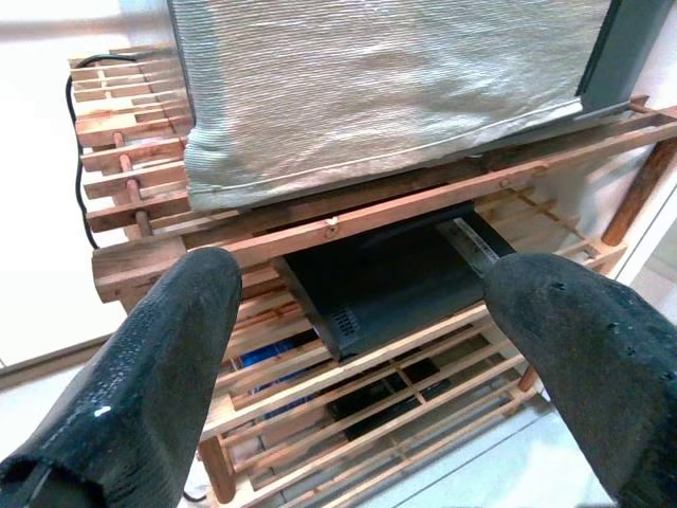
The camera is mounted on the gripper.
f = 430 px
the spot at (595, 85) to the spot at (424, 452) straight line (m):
0.658
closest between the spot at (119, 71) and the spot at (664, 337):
spot at (664, 337)
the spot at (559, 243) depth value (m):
0.581
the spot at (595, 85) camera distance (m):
0.349
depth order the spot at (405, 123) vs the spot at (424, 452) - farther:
spot at (424, 452)
